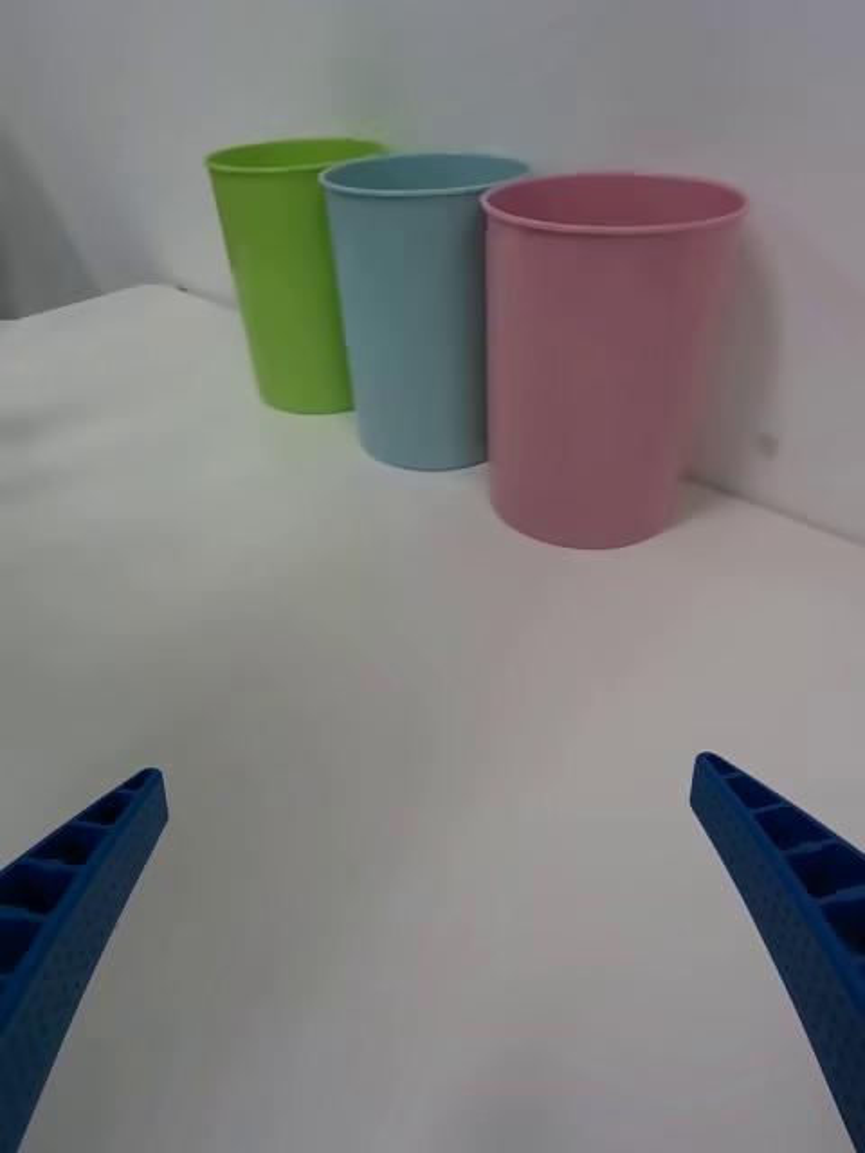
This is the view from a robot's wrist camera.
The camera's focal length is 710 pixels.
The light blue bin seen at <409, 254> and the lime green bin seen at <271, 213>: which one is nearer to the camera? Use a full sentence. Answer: In this photo, of the light blue bin seen at <409, 254> and the lime green bin seen at <271, 213>, the one closer to the camera is the light blue bin.
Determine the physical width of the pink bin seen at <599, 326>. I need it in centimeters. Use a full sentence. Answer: The pink bin seen at <599, 326> is roughly 13.8 centimeters across.
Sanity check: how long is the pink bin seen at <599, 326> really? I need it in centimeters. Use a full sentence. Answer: Measured along its longest side, the pink bin seen at <599, 326> is about 26.3 centimeters.
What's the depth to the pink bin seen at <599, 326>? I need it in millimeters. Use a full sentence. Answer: Along the camera's viewing axis, the pink bin seen at <599, 326> is 417 millimeters out.
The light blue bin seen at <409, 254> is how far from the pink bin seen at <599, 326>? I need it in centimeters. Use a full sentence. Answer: Between the pink bin seen at <599, 326> and the light blue bin seen at <409, 254>, the distance is 16.1 centimeters.
